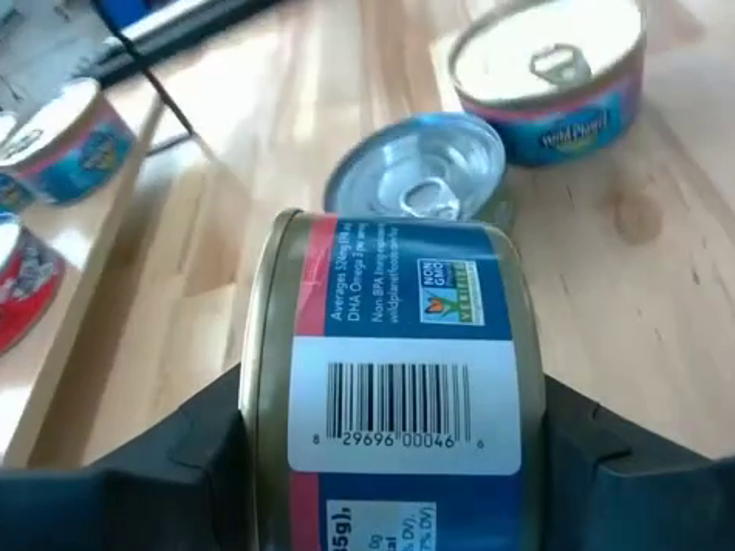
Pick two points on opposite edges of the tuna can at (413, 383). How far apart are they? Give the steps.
Physical size ≈ 4.8 cm
Opposite edges: (242, 383), (542, 383)
Size in pixels = 542 - 242 = 300 px
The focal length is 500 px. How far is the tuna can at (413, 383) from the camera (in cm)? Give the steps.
Distance from the camera = focal length × physical size / size in pixels = 500 × 4.8 / 300 = 8.0 cm
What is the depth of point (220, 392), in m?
0.082
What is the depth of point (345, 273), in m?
0.089
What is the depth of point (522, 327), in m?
0.084
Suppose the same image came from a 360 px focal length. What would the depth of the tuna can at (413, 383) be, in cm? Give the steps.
Distance from the camera = focal length × physical size / size in pixels = 360 × 4.8 / 300 = 5.8 cm
